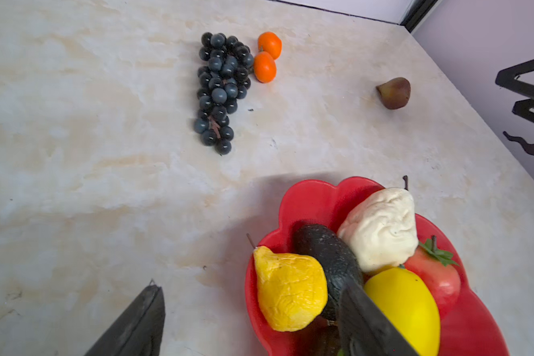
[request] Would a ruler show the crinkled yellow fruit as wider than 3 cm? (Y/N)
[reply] Y
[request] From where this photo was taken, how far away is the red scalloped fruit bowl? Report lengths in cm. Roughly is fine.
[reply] 27
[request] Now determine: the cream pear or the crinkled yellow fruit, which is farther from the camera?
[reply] cream pear
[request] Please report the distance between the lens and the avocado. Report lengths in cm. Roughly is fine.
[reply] 24
